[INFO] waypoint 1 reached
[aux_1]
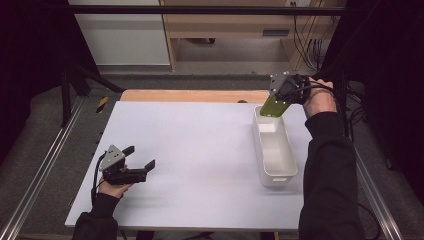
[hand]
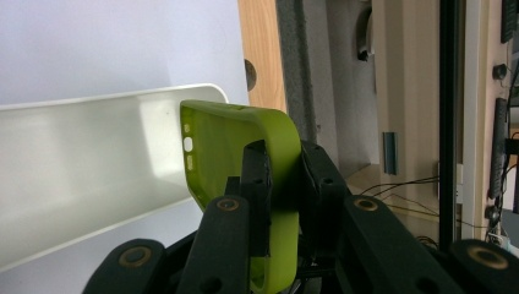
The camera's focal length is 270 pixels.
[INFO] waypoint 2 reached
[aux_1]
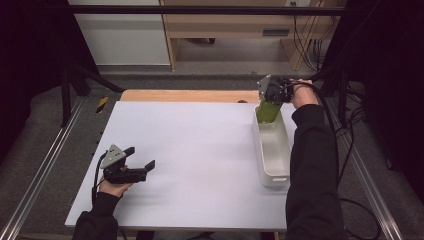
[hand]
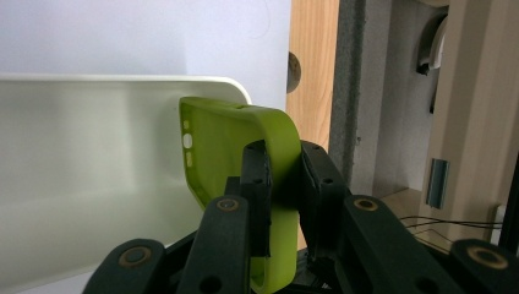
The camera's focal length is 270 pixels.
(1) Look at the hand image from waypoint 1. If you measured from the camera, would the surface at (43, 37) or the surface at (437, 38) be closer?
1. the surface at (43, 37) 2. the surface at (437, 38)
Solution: 1
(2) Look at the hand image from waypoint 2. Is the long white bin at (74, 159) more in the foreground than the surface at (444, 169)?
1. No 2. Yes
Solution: 2
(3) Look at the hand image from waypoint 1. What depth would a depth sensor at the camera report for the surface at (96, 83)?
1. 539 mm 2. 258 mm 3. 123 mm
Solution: 2
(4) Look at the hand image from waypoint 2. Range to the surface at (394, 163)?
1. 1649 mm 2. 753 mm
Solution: 1
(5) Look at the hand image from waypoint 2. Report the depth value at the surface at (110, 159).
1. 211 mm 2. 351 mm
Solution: 1
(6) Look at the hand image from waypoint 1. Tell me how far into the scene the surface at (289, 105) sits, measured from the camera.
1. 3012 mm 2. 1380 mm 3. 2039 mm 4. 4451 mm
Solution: 2
